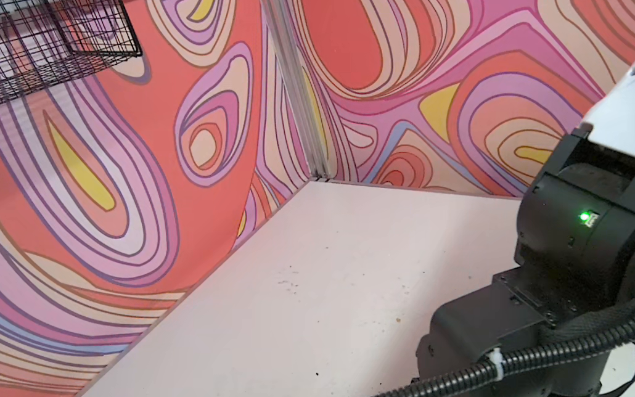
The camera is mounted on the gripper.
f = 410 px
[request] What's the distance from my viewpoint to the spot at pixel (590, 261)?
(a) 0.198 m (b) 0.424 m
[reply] a
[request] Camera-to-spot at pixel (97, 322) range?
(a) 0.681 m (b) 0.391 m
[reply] a
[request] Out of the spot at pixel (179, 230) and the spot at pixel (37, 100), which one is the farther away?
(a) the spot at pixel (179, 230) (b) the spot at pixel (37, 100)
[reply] a
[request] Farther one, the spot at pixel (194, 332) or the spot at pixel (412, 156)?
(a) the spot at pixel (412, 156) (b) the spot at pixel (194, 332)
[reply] a
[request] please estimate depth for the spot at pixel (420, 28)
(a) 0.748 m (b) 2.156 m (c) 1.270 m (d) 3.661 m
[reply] a
